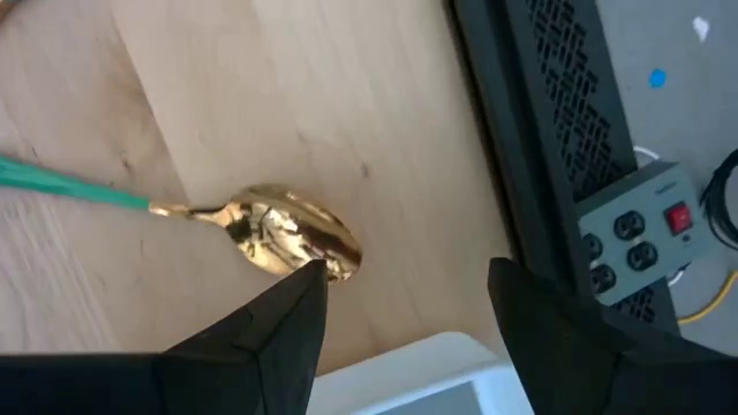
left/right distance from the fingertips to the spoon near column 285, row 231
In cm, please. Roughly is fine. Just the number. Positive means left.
4
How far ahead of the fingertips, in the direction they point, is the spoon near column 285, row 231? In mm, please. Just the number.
19
